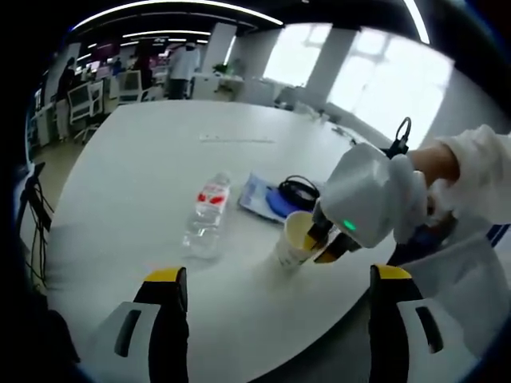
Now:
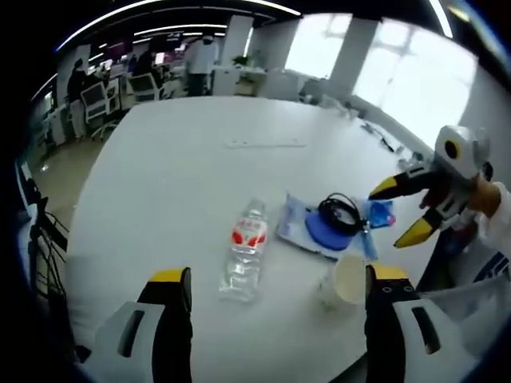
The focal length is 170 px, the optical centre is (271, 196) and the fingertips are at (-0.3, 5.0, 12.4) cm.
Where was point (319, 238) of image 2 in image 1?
[278, 210]
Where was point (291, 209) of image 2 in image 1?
[253, 185]
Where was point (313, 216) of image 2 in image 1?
[273, 193]
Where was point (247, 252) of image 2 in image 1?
[210, 214]
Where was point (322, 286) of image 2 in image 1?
[279, 246]
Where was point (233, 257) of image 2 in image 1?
[197, 219]
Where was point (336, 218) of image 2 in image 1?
[294, 193]
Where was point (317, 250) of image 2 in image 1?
[275, 218]
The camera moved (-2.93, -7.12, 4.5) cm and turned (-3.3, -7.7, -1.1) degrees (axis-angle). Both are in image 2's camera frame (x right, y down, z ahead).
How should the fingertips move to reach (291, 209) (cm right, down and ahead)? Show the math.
Match in image 1: (253, 185)
Lens distortion: small
Corrected for the turn = (253, 185) rotated by (3.3, 7.7, 1.1) degrees = (276, 175)
Shift in y = 175 - 209 = -34 px
Pixels from centre = 175 - 196 = -21 px
Depth = (focal length · move down - pixels from centre · move ahead) / shift = (170 · (-7.12) - (-21) · 4.5) / (-34) = (-1210.4 - (-94.5)) / (-34) = -1115.9 / (-34) = 32.8 cm
Right of the camera = (x - centre x) · depth / focal length = (291 - 271) · 32.8 / 170 = 3.9 cm
Down from the camera = (y - centre y) · depth / focal length = (209 - 196) · 32.8 / 170 = 2.5 cm
Offset = (right, down, depth) - fingertips = (3.9, 2.5, 32.8) - (-0.3, 5.0, 12.4) = (4.2, -2.5, 20.4) cm
Between the fingers? no
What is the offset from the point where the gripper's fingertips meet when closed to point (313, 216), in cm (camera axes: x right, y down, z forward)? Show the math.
Match in image 1: (273, 193)
Lens distortion: small
Corrected for the turn = (273, 193) rotated by (3.3, 7.7, 1.1) degrees = (296, 183)
Shift in y = 183 - 216 = -33 px
Pixels from centre = 183 - 196 = -13 px
Depth = (focal length · move down - pixels from centre · move ahead) / shift = (170 · (-7.12) - (-13) · 4.5) / (-33) = (-1210.4 - (-58.5)) / (-33) = -1151.9 / (-33) = 34.9 cm
Right of the camera ≈ 8.9 cm
Down from the camera ≈ 4.3 cm
Offset = (right, down, depth) - fingertips = (8.9, 4.3, 34.9) - (-0.3, 5.0, 12.4) = (9.2, -0.7, 22.5) cm
Between the fingers? no
